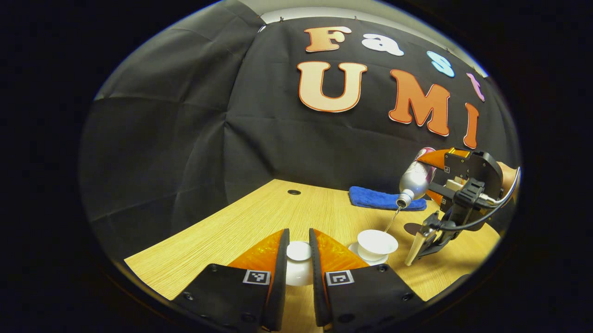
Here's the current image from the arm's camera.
Distance between the teacup lid at pixel (x=299, y=252) and the counter at pixel (x=259, y=217) please
Round it.
~28 cm

Which one is closer to the lens, the counter at pixel (x=259, y=217) or the teacup lid at pixel (x=299, y=252), in this image?
The teacup lid

I'd like the distance from the camera to the point at (x=387, y=86). Round it.
~48 cm

At what distance from the camera does the point at (x=401, y=229) appear? Round it.
~34 cm

